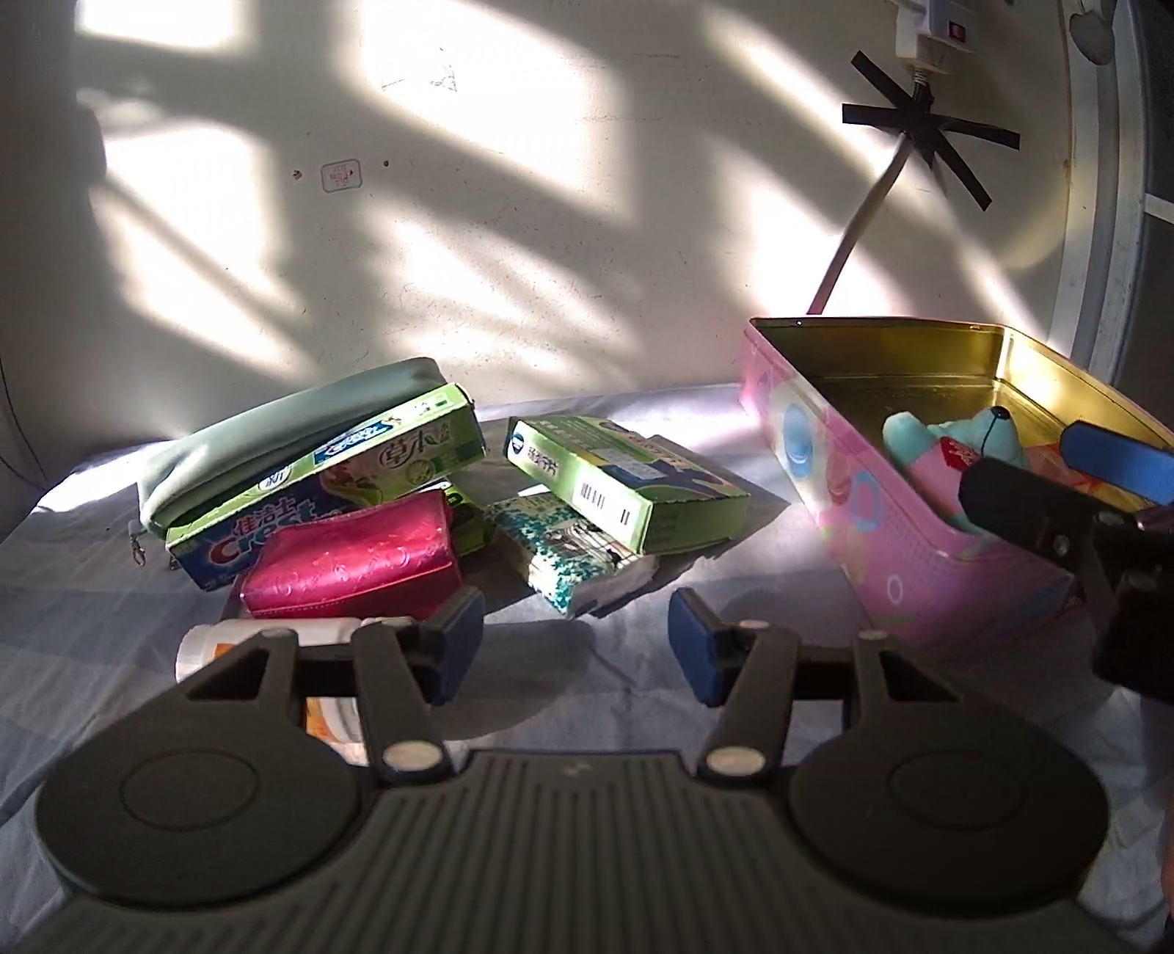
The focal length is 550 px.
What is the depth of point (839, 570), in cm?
25.9
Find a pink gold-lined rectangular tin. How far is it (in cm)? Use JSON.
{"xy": [866, 500], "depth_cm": 22.9}
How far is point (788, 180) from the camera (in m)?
0.38
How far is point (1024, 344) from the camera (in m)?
0.39
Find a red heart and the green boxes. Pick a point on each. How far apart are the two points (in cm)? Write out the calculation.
Red heart: at (954, 454), depth ≈ 23.8 cm
Green boxes: at (624, 478), depth ≈ 26.1 cm
Gap in the image plane ≈ 17.6 cm
Depth gap = 26.1 - 23.8 = 2.3 cm
Straight-line distance = √(gap in the image plane² + depth gap²) = √(17.6² + 2.3²) = 17.7 cm
